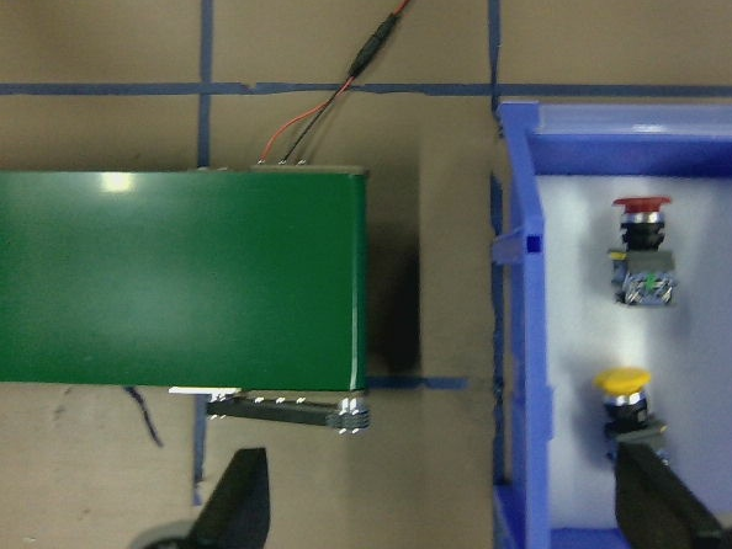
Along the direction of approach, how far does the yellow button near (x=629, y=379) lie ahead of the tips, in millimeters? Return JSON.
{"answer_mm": 233}
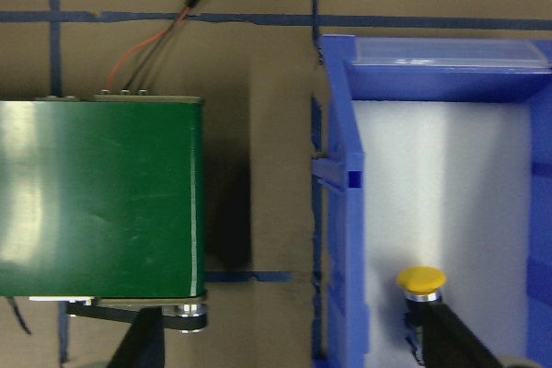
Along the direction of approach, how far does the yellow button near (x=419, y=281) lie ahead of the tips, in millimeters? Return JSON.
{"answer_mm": 186}
